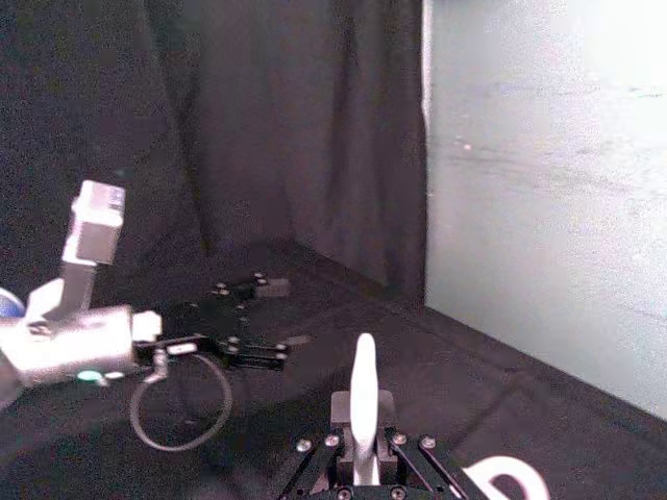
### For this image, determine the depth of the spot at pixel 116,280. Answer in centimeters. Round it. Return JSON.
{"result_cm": 78}

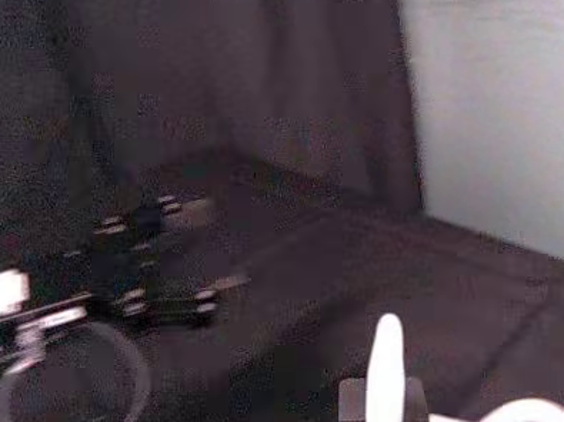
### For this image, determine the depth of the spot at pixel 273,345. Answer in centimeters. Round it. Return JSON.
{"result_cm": 46}

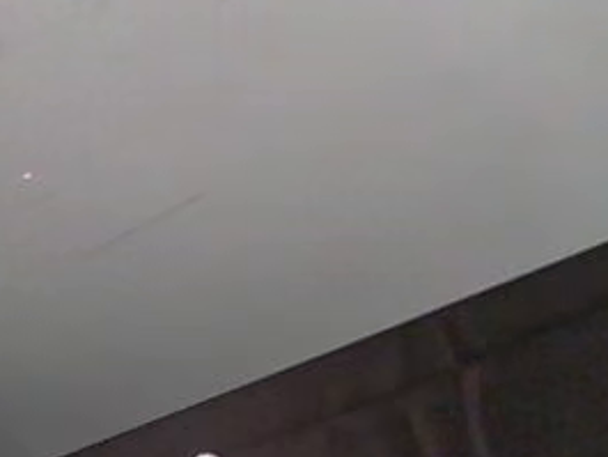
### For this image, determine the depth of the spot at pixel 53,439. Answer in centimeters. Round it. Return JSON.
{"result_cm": 91}

